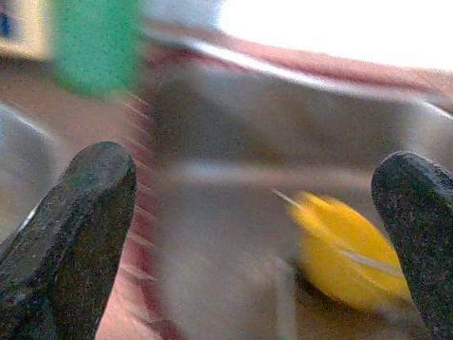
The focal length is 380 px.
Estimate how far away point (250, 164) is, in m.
0.46
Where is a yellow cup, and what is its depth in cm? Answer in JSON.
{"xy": [342, 249], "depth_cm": 35.0}
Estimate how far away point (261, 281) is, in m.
0.36
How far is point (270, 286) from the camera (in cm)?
35.6
